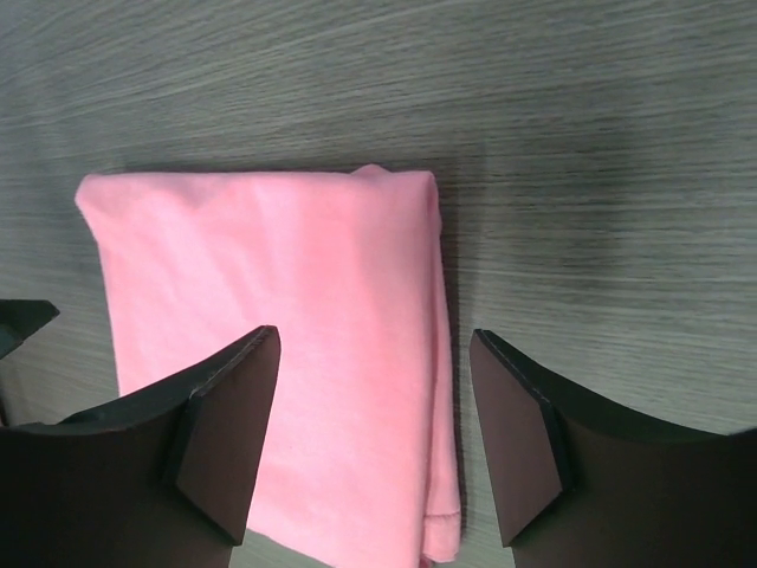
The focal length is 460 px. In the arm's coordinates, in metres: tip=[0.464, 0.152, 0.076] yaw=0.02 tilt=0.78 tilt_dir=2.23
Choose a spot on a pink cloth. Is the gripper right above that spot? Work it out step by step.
Pink cloth: pixel (327, 257)
Going straight down, the gripper lands at: (423, 307)
Offset right in the image ~ -0.043 m
Offset up in the image ~ 0.016 m
Image right, in the arm's axes = (cos(yaw), sin(yaw)) = (cos(0.02), sin(0.02)) = (1.000, 0.020)
Image up, in the arm's axes = (-sin(yaw), cos(yaw)) = (-0.020, 1.000)
Move = offset right * image right + offset up * image up = -0.043 * (1.000, 0.020) + 0.016 * (-0.020, 1.000) = (-0.043, 0.015) m
Goal = tip + move = (0.464, 0.152) + (-0.043, 0.015) = (0.421, 0.167) m
Length of the move = sqrt((-0.043)**2 + 0.015**2) = 0.046 m
Lined up (within 0.02 m)? 0.046 >= 0.02, so no
